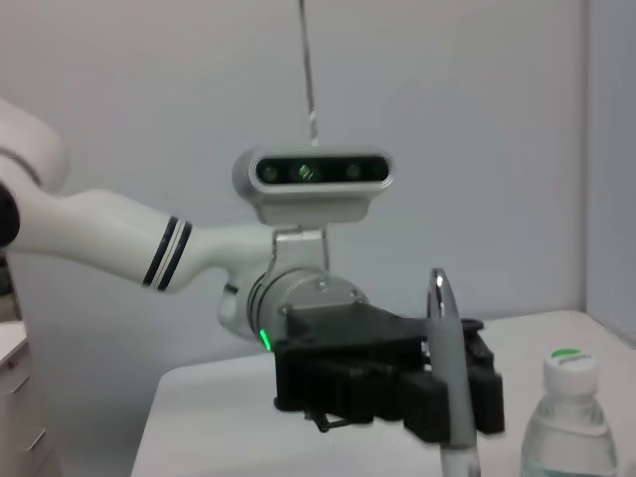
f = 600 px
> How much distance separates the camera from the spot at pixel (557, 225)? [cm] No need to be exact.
83 cm
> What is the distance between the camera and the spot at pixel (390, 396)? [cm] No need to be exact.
29 cm
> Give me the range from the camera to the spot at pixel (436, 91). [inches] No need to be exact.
30 in
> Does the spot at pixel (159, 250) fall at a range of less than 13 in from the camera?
No
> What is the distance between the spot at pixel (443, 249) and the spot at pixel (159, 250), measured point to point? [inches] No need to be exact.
19 in
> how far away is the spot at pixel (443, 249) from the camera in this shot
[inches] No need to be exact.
33 in
